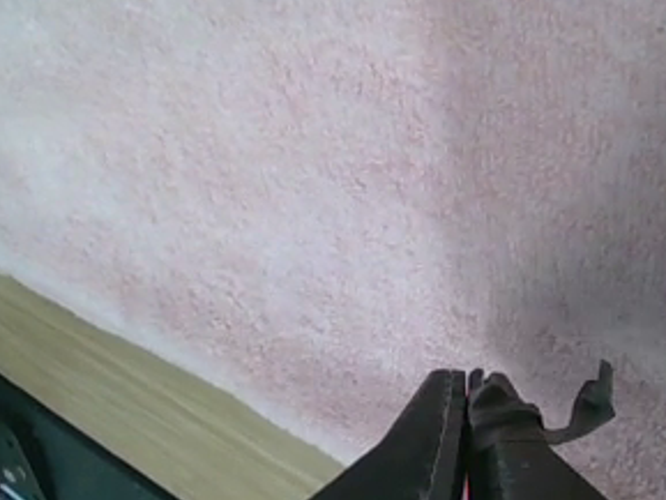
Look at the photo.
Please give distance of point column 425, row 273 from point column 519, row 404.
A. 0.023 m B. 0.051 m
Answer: B. 0.051 m
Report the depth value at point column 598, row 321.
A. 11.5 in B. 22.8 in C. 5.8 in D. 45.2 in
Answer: C. 5.8 in
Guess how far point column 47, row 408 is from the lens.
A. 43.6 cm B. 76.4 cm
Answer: A. 43.6 cm
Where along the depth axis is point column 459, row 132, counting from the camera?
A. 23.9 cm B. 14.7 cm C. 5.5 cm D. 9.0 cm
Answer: B. 14.7 cm
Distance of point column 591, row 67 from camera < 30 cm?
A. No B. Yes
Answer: B. Yes
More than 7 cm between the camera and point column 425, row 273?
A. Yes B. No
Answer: A. Yes
